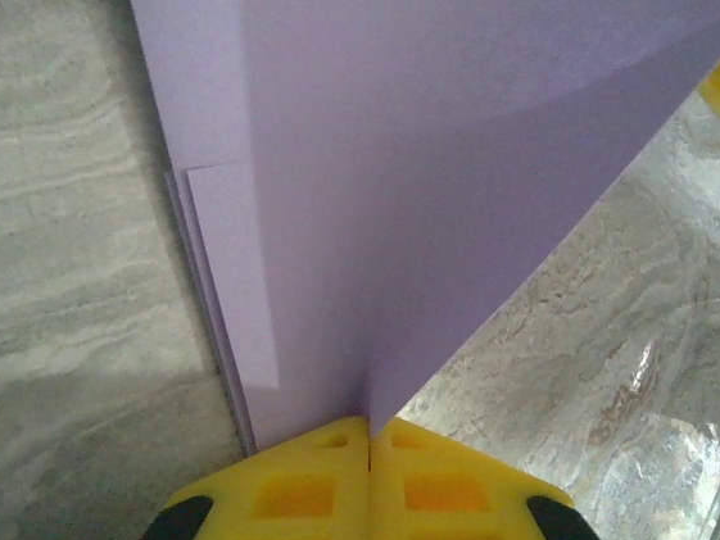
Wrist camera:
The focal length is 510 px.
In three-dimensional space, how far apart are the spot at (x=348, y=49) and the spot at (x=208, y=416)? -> 0.070 m
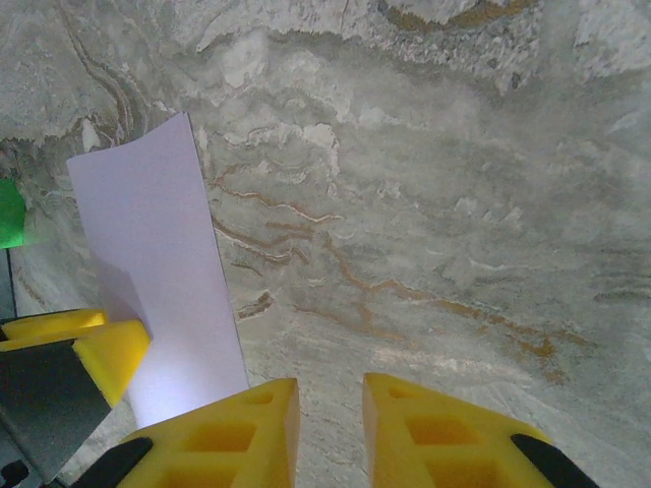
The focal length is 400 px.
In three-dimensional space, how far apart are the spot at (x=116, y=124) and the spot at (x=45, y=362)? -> 0.117 m
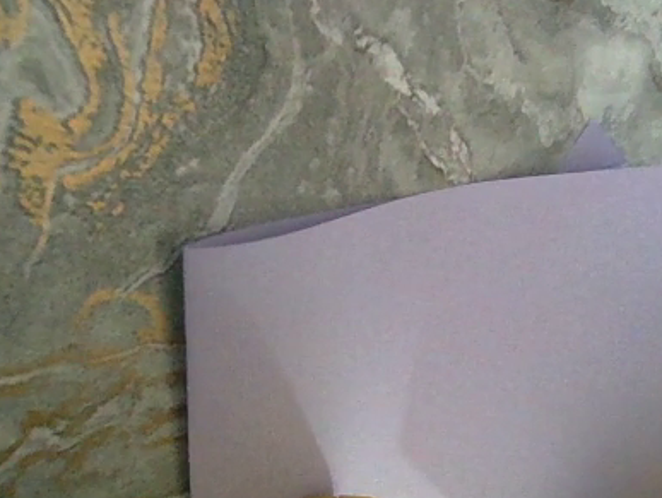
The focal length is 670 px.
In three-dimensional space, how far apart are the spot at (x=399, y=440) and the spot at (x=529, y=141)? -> 0.050 m
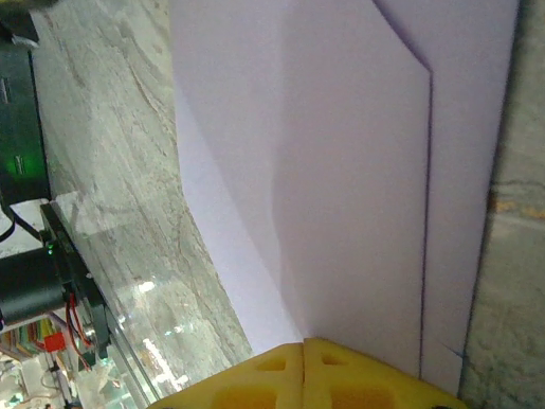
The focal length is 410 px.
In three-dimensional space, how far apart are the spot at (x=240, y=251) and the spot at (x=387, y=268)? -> 0.053 m
